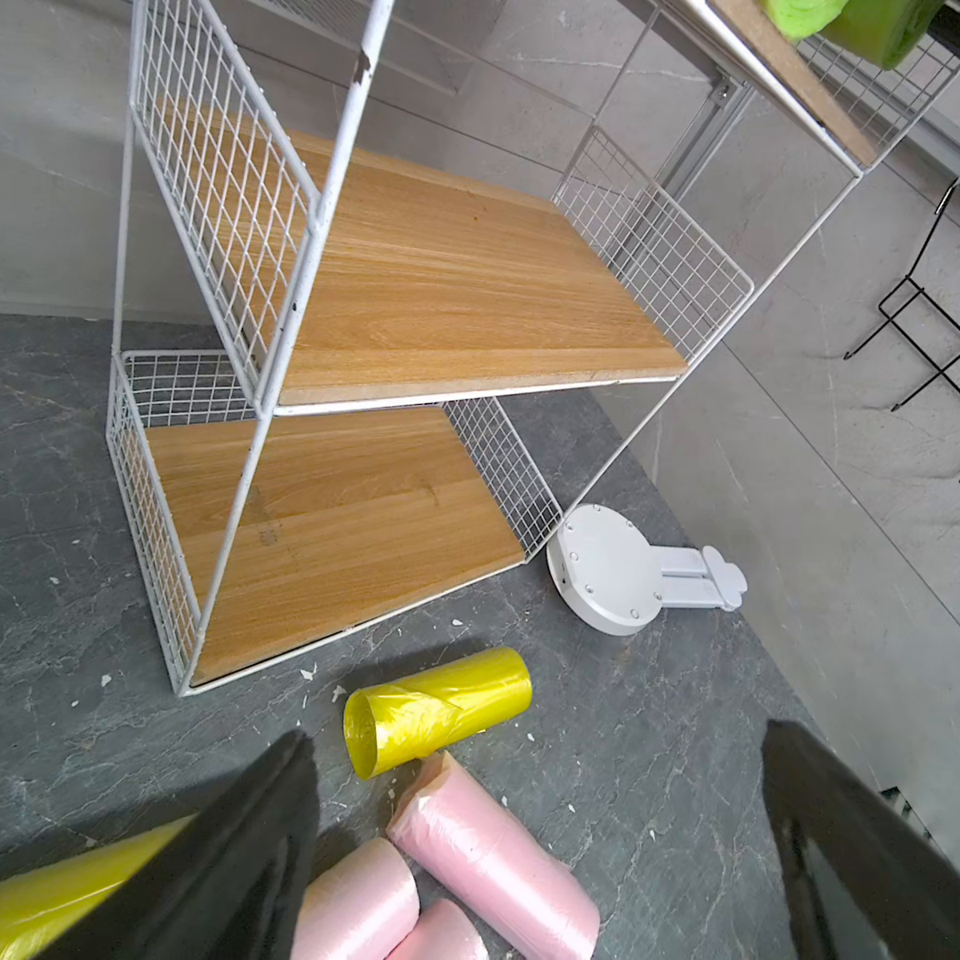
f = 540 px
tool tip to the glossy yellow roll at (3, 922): 0.277 metres
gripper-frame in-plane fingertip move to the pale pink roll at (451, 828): left by 0.056 metres, down by 0.246 metres
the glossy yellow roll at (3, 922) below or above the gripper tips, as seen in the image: below
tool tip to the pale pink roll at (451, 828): 0.286 metres
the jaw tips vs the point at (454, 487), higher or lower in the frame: lower
